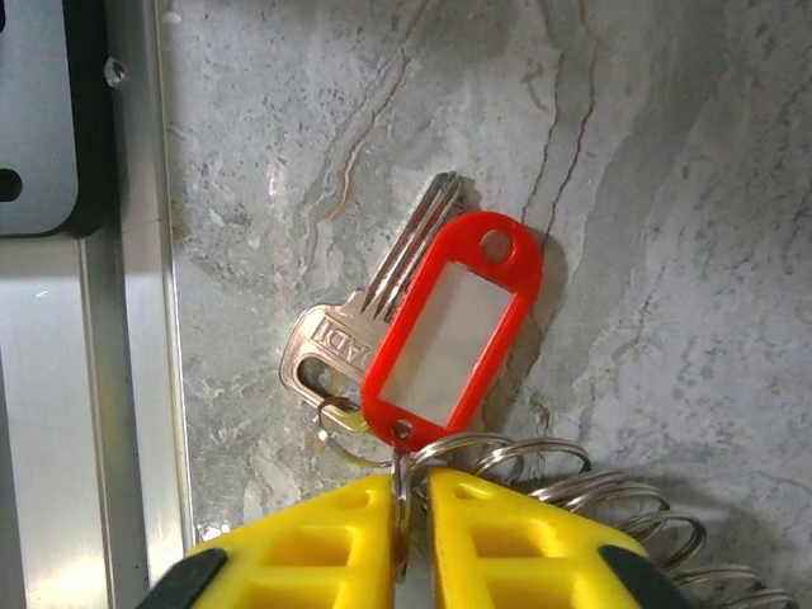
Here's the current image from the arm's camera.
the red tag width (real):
0.9 in
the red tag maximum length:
1.9 in
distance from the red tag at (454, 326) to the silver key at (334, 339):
0.9 in
